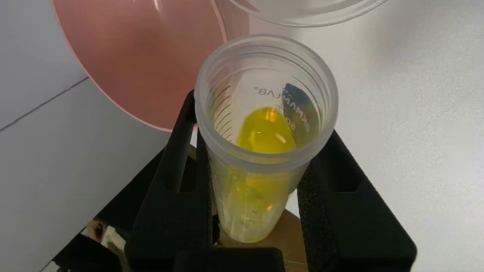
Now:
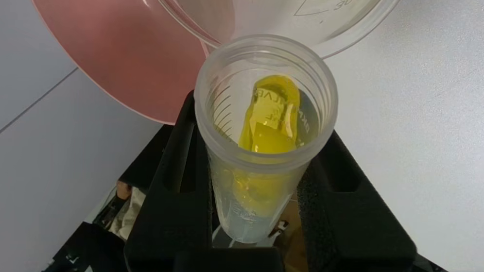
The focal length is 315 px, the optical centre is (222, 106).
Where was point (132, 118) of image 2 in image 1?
[118, 144]
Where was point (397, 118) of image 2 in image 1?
[396, 141]
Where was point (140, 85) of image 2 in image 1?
[143, 90]
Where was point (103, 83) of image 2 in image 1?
[106, 84]
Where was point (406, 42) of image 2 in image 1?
[409, 62]
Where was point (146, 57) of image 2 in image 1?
[152, 64]
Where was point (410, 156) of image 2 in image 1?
[407, 183]
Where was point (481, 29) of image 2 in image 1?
[479, 49]
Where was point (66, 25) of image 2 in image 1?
[79, 22]
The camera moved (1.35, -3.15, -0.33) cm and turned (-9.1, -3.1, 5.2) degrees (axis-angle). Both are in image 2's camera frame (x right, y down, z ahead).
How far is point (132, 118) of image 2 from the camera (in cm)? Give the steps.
Match in image 1: (118, 144)
Lens distortion: small
Corrected for the turn = (118, 144) rotated by (9.1, 3.1, -5.2) degrees = (139, 102)
Parallax in y = 102 - 118 = -16 px
Pixels from centre = 102 - 106 = -4 px
Depth = (focal length * move down - pixels from centre * move ahead) / parallax = (315 * (-3.15) - (-4) * (-0.33)) / (-16) = (-992.25 - 1.32) / (-16) = -993.57 / (-16) = 62.1 cm
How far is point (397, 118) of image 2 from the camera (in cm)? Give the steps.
Match in image 1: (396, 141)
Lens distortion: small
Corrected for the turn = (396, 141) rotated by (9.1, 3.1, -5.2) degrees = (419, 74)
Parallax in y = 74 - 118 = -44 px
Pixels from centre = 74 - 106 = -32 px
Depth = (focal length * move down - pixels from centre * move ahead) / parallax = (315 * (-3.15) - (-32) * (-0.33)) / (-44) = (-992.25 - 10.56) / (-44) = -1002.81 / (-44) = 22.8 cm
